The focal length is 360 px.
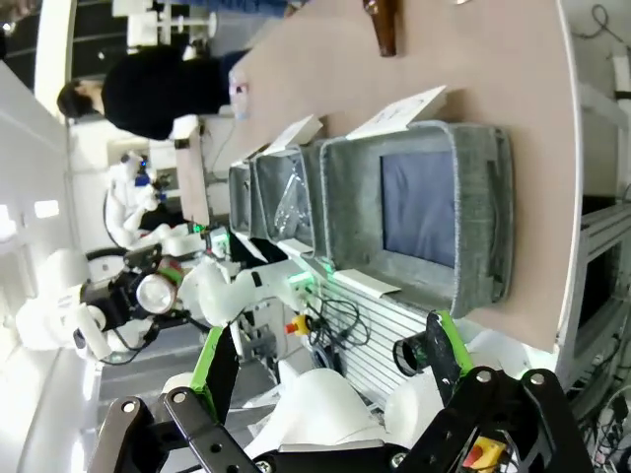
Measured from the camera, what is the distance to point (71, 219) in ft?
14.959

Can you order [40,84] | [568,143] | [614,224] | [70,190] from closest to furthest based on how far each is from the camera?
[568,143]
[614,224]
[40,84]
[70,190]

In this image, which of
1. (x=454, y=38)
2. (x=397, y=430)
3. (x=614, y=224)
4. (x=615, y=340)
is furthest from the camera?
(x=615, y=340)

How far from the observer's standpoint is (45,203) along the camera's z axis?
136.23 inches

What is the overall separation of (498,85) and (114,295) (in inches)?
22.89

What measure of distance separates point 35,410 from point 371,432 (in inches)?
119.35

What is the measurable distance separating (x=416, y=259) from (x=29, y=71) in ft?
17.575

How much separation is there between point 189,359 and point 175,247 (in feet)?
12.397

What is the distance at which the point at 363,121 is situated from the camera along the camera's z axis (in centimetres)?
61.9

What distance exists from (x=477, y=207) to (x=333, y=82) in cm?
45.4

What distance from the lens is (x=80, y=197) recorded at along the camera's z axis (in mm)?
4789

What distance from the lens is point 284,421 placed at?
17.40 inches

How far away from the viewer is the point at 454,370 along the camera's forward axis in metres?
0.110

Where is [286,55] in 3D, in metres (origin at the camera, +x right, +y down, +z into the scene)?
(-0.074, -0.480, 0.832)

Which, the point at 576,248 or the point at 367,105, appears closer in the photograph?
the point at 576,248

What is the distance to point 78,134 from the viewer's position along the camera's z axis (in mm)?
4577

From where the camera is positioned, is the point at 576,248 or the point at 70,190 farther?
the point at 70,190

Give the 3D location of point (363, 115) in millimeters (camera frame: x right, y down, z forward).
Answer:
(86, -230, 616)

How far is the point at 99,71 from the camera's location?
12.941 feet

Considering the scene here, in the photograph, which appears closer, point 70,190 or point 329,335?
point 329,335

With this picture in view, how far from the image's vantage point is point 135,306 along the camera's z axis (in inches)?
19.17

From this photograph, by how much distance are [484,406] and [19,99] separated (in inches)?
168.52

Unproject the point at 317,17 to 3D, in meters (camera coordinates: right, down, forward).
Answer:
(0.005, -0.491, 0.675)
